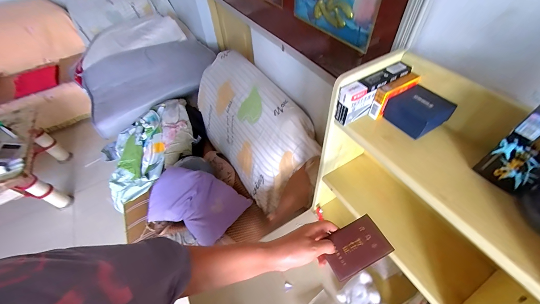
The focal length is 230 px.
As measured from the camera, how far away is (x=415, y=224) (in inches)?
20.50

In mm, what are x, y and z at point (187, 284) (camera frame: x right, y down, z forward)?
(-133, 212, 366)

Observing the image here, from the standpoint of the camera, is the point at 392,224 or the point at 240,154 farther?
the point at 240,154

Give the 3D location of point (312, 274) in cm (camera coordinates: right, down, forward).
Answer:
(12.1, 35.0, 65.1)

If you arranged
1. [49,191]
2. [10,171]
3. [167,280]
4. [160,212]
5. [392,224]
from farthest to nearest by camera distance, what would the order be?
[49,191]
[10,171]
[160,212]
[392,224]
[167,280]

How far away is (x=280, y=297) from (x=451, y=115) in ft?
1.944

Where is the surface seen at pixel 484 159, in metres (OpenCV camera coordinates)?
(0.308, 0.010, 0.326)

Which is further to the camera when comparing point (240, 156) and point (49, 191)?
point (49, 191)

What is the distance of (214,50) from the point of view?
205.6 centimetres

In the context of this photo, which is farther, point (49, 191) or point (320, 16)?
point (49, 191)

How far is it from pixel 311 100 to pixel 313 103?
15 millimetres

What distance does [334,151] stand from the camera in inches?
21.37

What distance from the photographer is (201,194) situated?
1.084 metres

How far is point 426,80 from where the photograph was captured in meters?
0.409

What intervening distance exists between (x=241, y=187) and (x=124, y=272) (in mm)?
863

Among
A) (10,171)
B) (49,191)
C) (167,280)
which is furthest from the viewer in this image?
(49,191)

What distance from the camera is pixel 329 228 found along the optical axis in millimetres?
417

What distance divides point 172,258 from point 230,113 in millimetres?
869

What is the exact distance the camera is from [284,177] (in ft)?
3.349

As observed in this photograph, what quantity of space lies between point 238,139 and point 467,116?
2.964 ft

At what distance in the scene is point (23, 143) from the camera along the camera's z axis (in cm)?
163.6

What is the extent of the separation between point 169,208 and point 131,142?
0.600 metres

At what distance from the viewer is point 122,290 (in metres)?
0.264
